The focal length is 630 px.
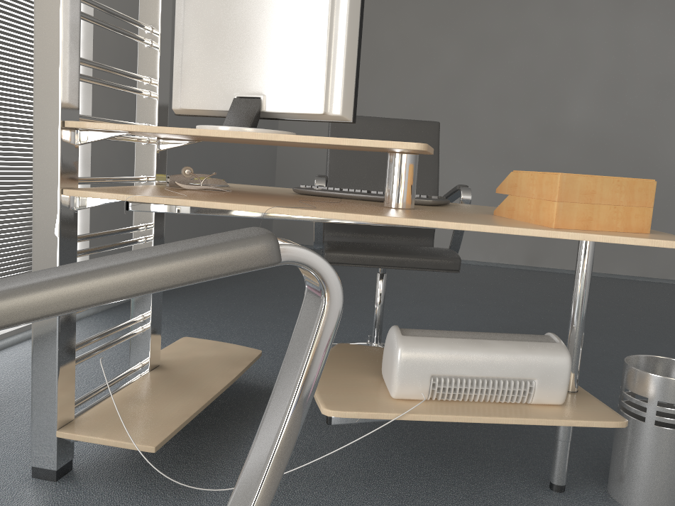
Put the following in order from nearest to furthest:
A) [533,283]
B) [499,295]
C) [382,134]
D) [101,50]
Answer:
[382,134] → [101,50] → [499,295] → [533,283]

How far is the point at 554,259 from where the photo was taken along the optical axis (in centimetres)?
568

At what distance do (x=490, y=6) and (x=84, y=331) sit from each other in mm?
4432

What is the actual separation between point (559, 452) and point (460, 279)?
10.8 feet

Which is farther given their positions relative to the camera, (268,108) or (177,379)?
(177,379)

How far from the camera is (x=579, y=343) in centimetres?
164

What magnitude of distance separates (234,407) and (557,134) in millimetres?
4397

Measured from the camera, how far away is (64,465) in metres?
1.61

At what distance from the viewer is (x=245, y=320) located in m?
3.25

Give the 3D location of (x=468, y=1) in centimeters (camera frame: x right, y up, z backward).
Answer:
(116, 223, -554)

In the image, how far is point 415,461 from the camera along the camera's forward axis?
182 centimetres

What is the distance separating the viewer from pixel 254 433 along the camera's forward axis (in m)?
1.93

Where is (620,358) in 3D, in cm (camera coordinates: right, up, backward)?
(137, -51, -304)

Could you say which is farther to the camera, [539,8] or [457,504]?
[539,8]

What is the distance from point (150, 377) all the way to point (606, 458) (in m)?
1.42

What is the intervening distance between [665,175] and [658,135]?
0.35 m

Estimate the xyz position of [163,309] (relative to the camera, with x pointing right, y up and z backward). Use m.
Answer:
(-0.92, -0.30, -3.36)

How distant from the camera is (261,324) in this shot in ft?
10.5

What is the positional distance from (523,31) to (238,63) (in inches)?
181

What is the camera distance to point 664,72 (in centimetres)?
531

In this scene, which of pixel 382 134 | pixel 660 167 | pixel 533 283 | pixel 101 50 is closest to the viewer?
pixel 382 134

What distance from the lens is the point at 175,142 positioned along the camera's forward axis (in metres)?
1.90

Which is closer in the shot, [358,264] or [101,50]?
[358,264]
